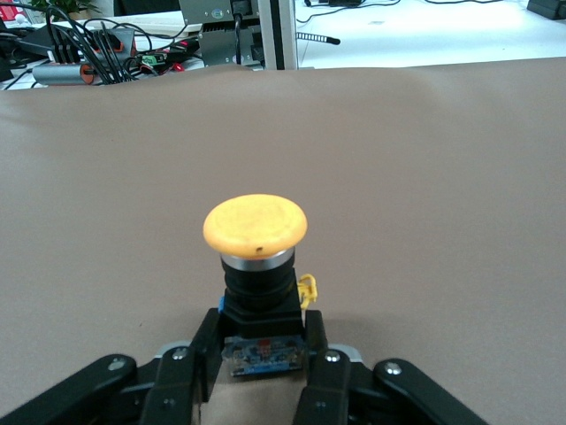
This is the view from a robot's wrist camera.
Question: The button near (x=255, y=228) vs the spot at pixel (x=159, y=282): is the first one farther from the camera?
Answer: No

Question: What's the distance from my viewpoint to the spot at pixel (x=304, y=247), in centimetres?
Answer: 22 cm

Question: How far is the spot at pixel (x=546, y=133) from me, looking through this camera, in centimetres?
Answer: 30 cm

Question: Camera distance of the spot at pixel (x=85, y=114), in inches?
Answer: 17 in

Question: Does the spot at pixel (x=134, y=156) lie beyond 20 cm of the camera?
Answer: Yes

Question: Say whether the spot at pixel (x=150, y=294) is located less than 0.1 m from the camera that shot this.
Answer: No

